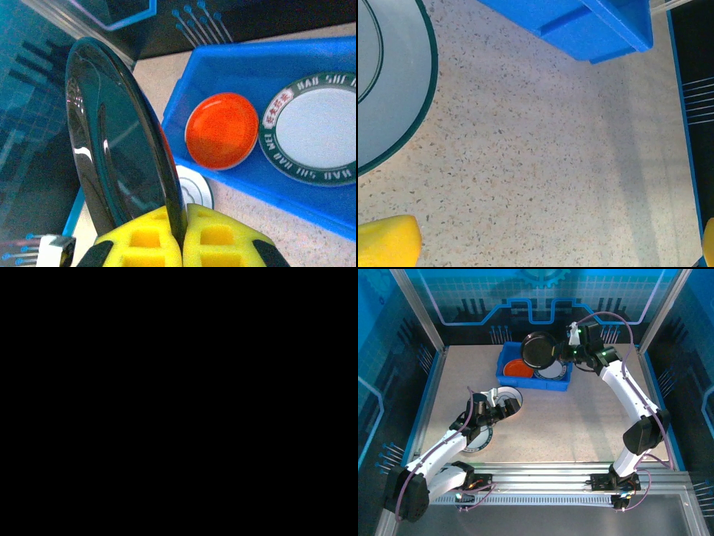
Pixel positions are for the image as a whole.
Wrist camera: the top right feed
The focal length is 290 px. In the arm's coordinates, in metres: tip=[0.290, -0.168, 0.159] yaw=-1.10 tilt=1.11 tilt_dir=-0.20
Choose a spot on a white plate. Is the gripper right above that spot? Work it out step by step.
White plate: pixel (358, 76)
Spot straight below the gripper: (384, 223)
Gap right in the picture ≈ -0.033 m
Gap up in the picture ≈ 0.092 m
Picture right, in the arm's axes = (cos(yaw), sin(yaw)) = (cos(-1.10), sin(-1.10)) = (0.454, -0.891)
Picture up, in the arm's axes = (-sin(yaw), cos(yaw)) = (0.891, 0.454)
Move = gap right × picture right + gap up × picture up = -0.033 × (0.454, -0.891) + 0.092 × (0.891, 0.454) = (0.067, 0.071) m
Target = tip + move = (0.290, -0.168) + (0.067, 0.071) = (0.357, -0.097) m
Length of the move = √(0.067² + 0.071²) = 0.098 m
Lined up (within 0.02 m)? 0.098 ≥ 0.02, so no
